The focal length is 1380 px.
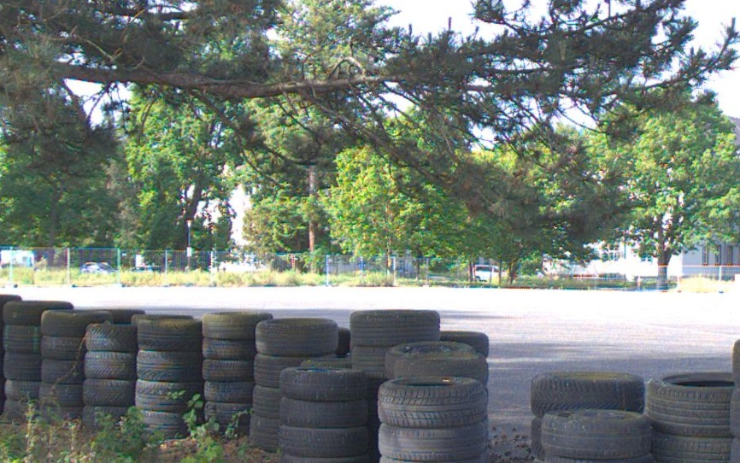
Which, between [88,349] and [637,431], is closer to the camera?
[637,431]

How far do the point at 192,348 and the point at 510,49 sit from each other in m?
3.57

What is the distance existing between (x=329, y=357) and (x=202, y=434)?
1252 millimetres

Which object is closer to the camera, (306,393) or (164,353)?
(306,393)

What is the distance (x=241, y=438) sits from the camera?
1141 centimetres

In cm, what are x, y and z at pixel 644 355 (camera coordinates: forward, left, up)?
(2226, -449, -194)

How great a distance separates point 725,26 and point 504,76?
1646 mm

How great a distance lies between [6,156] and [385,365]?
5.65 meters

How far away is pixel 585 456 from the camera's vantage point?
6.82 metres

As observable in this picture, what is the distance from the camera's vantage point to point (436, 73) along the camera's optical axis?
1004cm

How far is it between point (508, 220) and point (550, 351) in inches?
535

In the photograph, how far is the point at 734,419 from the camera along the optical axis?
691cm

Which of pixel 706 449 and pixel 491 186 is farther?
pixel 491 186

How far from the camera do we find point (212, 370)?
11539mm

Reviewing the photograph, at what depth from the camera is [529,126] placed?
414 inches

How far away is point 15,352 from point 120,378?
1.48 meters

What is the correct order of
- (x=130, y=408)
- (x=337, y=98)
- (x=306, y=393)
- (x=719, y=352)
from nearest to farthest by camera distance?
(x=306, y=393)
(x=337, y=98)
(x=130, y=408)
(x=719, y=352)

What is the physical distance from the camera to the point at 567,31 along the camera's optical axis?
436 inches

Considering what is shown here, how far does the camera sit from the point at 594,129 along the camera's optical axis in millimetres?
10085

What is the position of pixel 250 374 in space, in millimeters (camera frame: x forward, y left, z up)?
(11472, 969, -1115)

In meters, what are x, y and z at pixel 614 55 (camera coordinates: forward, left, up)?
(10.97, -1.96, 1.35)

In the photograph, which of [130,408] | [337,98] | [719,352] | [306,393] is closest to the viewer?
[306,393]

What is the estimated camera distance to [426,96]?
32.4ft
